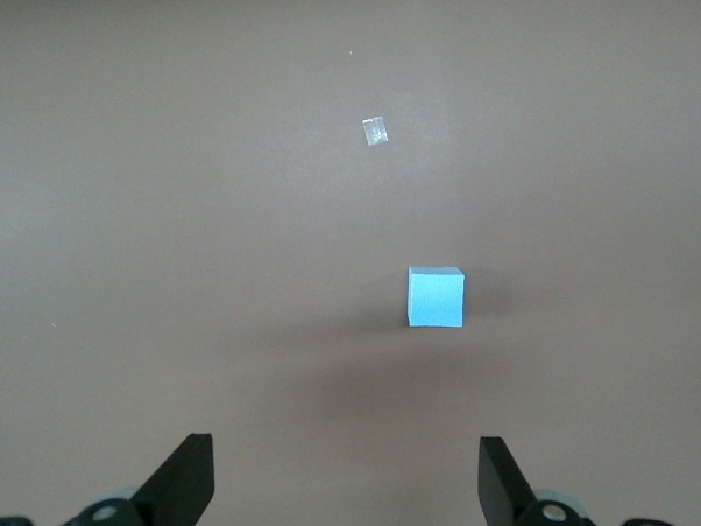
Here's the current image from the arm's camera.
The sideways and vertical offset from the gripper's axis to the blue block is 7.5 centimetres to the right and 1.9 centimetres up.
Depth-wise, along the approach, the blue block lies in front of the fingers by 33.3 centimetres.
